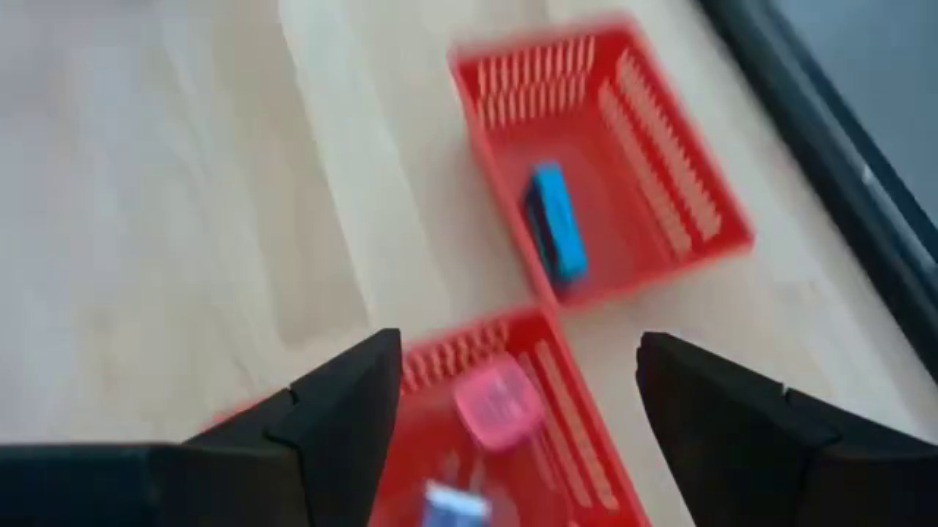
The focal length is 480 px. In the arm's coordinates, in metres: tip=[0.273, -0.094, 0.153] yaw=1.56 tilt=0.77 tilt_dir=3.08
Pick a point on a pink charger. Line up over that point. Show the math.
Pink charger: pixel (500, 404)
Where the gripper would land: (484, 404)
Offset right in the image: about 0.007 m
Offset up in the image: about 0.000 m
Image right, in the arm's axes = (cos(yaw), sin(yaw)) = (cos(1.56), sin(1.56)) = (0.011, 1.000)
Image up, in the arm's axes = (-sin(yaw), cos(yaw)) = (-1.000, 0.011)
Move = offset right * image right + offset up * image up = 0.007 * (0.011, 1.000) + 0.000 * (-1.000, 0.011) = (0.000, 0.007) m
Target = tip + move = (0.273, -0.094) + (0.000, 0.007) = (0.273, -0.087) m
Length of the move = sqrt(0.000^2 + 0.007^2) = 0.007 m
Lined up already (within 0.02 m)? 0.007 < 0.02, so yes
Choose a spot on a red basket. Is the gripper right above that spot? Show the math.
Red basket: pixel (567, 100)
Where the gripper would land: (484, 404)
Offset right in the image: about 0.055 m
Offset up in the image: about 0.191 m
Image right, in the arm's axes = (cos(yaw), sin(yaw)) = (cos(1.56), sin(1.56)) = (0.011, 1.000)
Image up, in the arm's axes = (-sin(yaw), cos(yaw)) = (-1.000, 0.011)
Move = offset right * image right + offset up * image up = 0.055 * (0.011, 1.000) + 0.191 * (-1.000, 0.011) = (-0.190, 0.057) m
Target = tip + move = (0.273, -0.094) + (-0.190, 0.057) = (0.083, -0.037) m
Length of the move = sqrt((-0.190)^2 + 0.057^2) = 0.198 m
Lined up (within 0.02 m)? 0.198 >= 0.02, so no
